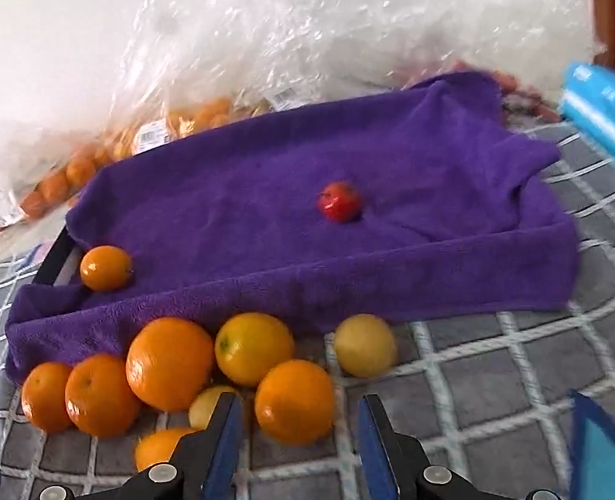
In the depth comparison of the spot at pixel (144,198) and the spot at pixel (296,309), the closer one is the spot at pixel (296,309).
The distance from the camera to the spot at pixel (592,248) comes out to 16.4 centimetres.
The distance from the camera to the spot at pixel (529,484) is 9.8 centimetres.
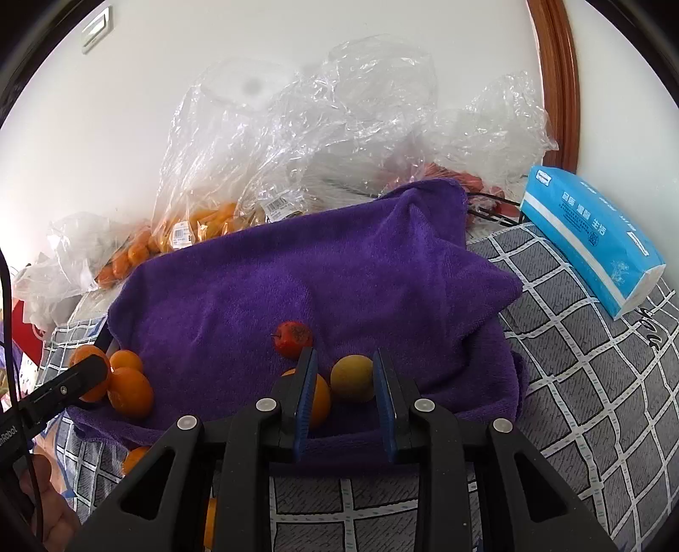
In the depth comparison of the spot at pixel (352,340) and the spot at pixel (469,401), the closer one is the spot at pixel (469,401).
The distance from the camera to the spot at pixel (507,210) comes out to 24.3 centimetres.
The distance from the camera to the spot at pixel (296,231) is 24.5 centimetres.
